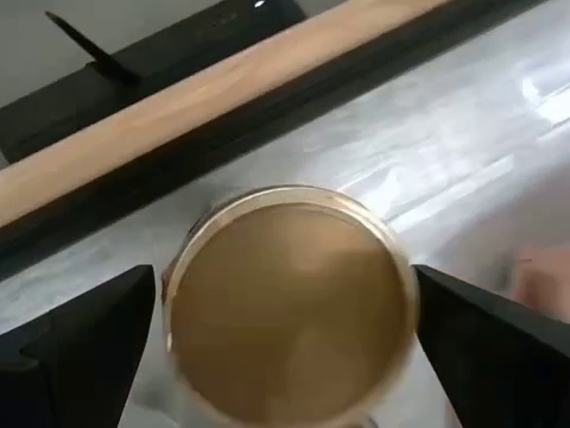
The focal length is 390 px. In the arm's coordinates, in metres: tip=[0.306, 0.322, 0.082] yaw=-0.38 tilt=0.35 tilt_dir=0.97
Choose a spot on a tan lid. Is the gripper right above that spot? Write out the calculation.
Tan lid: at (285, 306)
Where the gripper would land: (285, 284)
Error right in the image ~ -0.002 m
Error up in the image ~ -0.003 m
Image right, in the arm's axes = (cos(yaw), sin(yaw)) = (cos(-0.38), sin(-0.38)) = (0.929, -0.371)
Image up, in the arm's axes = (-sin(yaw), cos(yaw)) = (0.371, 0.929)
Move = error right * image right + error up * image up = -0.002 * (0.929, -0.371) + (-0.003) * (0.371, 0.929) = (-0.003, -0.002) m
Goal = tip + move = (0.306, 0.322) + (-0.003, -0.002) = (0.303, 0.320) m
Distance to move = sqrt((-0.003)**2 + (-0.002)**2) = 0.004 m
Lined up (within 0.02 m)? 0.004 < 0.02, so yes
